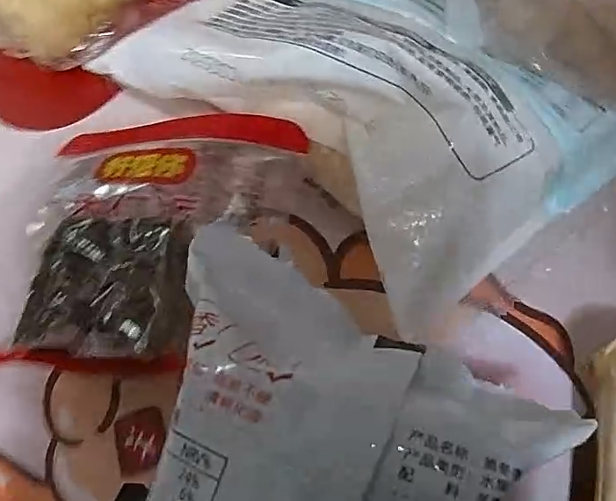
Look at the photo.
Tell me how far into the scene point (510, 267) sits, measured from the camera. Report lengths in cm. roughly 15.2 cm
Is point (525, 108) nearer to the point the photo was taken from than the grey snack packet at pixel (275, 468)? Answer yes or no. no
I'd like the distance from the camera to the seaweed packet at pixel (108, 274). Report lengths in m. roughly 0.127 m
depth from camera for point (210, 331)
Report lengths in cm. roughly 8.9 cm
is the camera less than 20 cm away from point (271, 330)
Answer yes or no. yes
